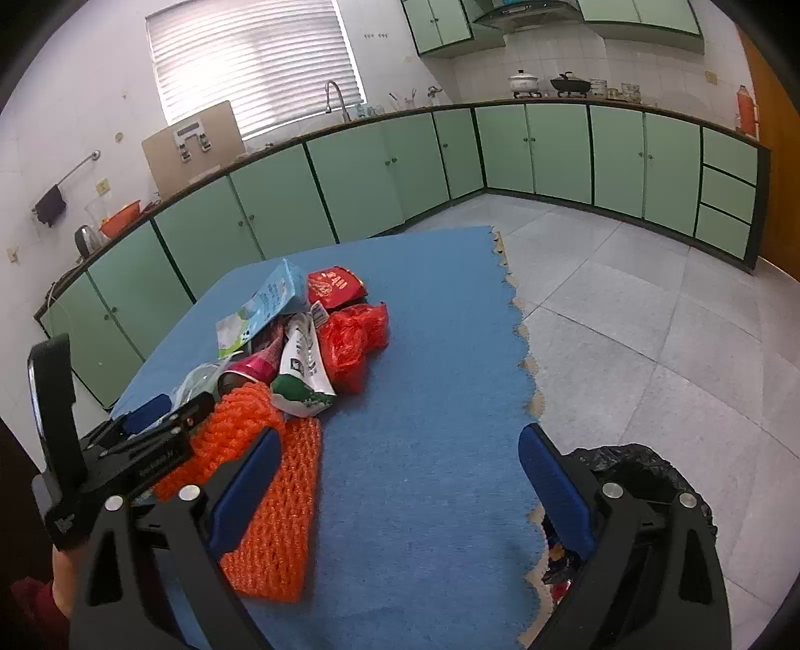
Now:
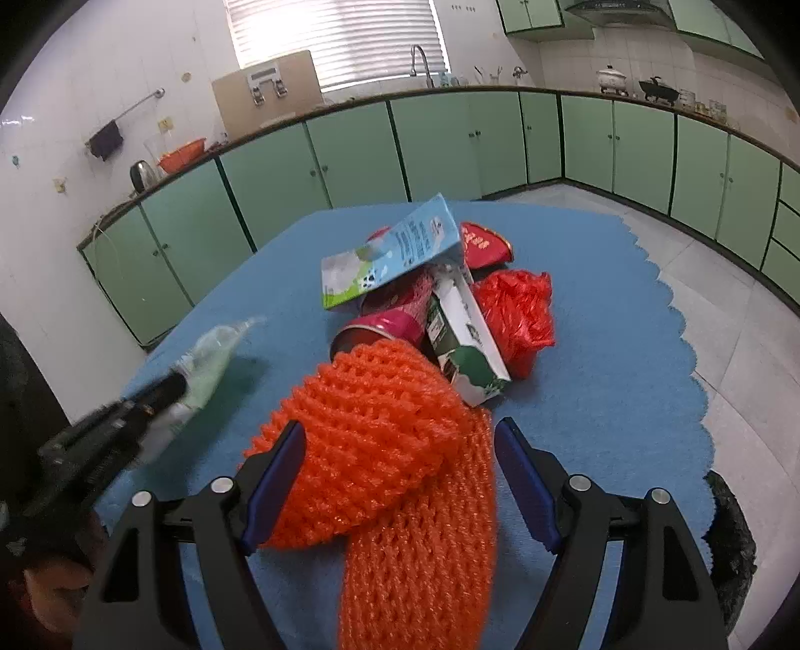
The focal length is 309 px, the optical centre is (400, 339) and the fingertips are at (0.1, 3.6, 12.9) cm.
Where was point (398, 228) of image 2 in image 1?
[262, 290]
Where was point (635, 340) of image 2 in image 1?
[465, 344]
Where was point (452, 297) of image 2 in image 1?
[291, 339]
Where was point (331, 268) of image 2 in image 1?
[223, 328]
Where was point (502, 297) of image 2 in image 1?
[332, 331]
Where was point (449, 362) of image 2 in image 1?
[272, 389]
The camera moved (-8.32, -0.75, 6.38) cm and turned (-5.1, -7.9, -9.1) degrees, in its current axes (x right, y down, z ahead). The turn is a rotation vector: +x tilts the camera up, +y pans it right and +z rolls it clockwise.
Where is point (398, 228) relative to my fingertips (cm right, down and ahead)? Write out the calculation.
In image 1: (262, 290)
Lens distortion: too large to triangulate
Estimated depth ~ 22.3 cm
Right of the camera ~ -0.2 cm
Down from the camera ~ -8.4 cm
From the fingertips = (right, down, depth) - fingertips = (-0.2, -8.4, 22.3) - (0.1, 3.6, 12.9) = (-0.3, -12.0, 9.4) cm
Would the fingertips close on that exact spot? no
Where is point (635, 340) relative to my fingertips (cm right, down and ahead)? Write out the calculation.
In image 1: (465, 344)
Lens distortion: too large to triangulate
Estimated depth ~ 17.5 cm
Right of the camera ~ 17.0 cm
Down from the camera ~ 0.1 cm
From the fingertips = (right, down, depth) - fingertips = (17.0, 0.1, 17.5) - (0.1, 3.6, 12.9) = (16.9, -3.5, 4.6) cm
Would the fingertips close on that exact spot? no
